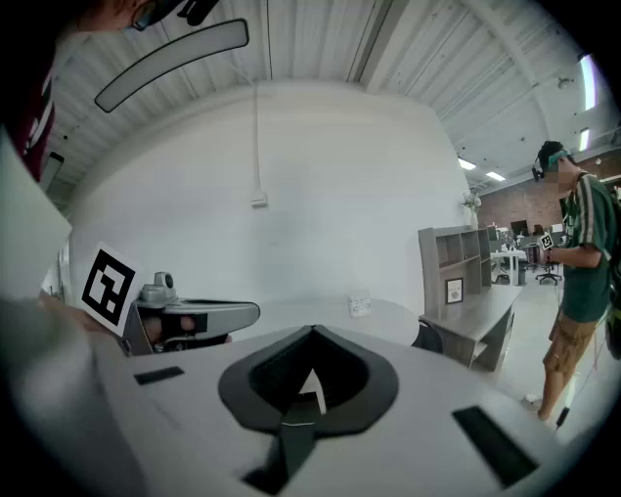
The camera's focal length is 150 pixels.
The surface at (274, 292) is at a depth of 77.9 cm.
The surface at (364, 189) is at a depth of 87.4 cm.
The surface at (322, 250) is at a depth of 82.0 cm.
